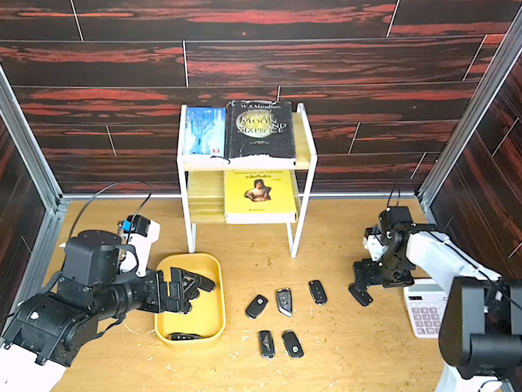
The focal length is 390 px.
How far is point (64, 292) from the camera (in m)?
0.497
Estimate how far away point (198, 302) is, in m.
0.997
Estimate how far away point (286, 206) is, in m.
0.942
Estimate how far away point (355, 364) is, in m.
0.903
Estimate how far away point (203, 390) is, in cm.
86.5
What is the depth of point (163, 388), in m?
0.869
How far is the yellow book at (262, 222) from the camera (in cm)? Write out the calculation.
Real span ≈ 17.1 cm
Edge pixels: (226, 223), (297, 221)
Apparent span = √((297 - 226)² + (223 - 221)²) = 71 px
Depth = focal length · real span / apparent span = 390 · 17.1 / 71 = 93.9 cm
